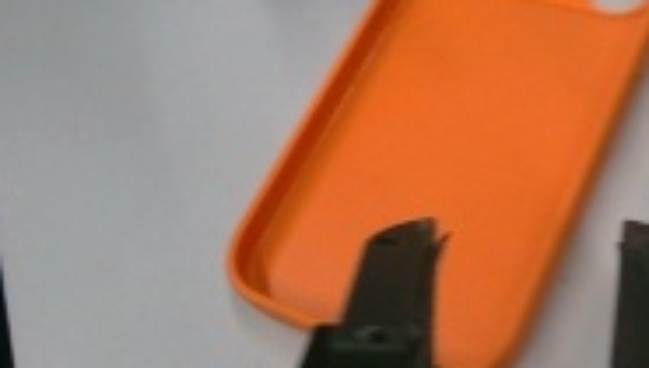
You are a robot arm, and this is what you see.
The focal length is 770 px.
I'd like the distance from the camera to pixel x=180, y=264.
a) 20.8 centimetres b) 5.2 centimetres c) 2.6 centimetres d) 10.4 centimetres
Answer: a
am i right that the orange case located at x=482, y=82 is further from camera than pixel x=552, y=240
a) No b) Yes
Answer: b
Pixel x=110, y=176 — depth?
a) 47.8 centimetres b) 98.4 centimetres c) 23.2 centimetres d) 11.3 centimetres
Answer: c
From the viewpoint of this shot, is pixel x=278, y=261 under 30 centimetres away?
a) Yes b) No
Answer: a
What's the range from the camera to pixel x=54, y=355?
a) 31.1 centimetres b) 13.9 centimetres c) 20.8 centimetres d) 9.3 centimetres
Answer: c
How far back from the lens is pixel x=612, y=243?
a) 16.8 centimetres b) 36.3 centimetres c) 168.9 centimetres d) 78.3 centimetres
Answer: a
